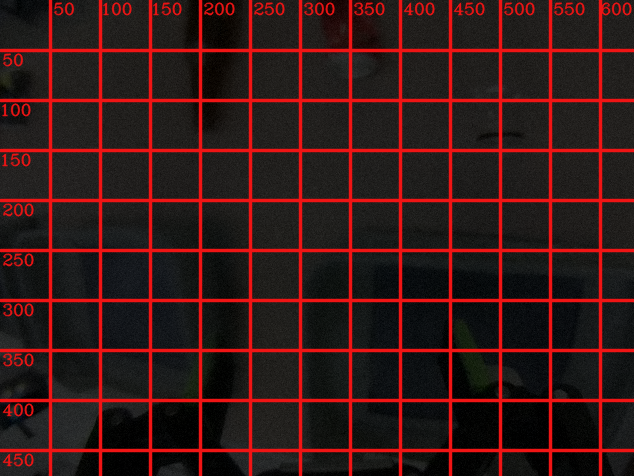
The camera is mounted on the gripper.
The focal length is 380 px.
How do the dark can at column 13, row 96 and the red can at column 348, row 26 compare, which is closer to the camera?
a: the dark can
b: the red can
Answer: b
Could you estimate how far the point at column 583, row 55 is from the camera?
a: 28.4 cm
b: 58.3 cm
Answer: a
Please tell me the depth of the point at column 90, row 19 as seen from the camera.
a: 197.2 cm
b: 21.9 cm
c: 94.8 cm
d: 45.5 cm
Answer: d
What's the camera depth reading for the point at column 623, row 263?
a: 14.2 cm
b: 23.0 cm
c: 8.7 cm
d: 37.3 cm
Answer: b
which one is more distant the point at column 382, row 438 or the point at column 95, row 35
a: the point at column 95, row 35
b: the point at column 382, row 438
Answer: a
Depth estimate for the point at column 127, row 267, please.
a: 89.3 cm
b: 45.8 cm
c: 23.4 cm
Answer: b
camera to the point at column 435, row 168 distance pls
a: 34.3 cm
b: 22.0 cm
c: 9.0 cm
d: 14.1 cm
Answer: a
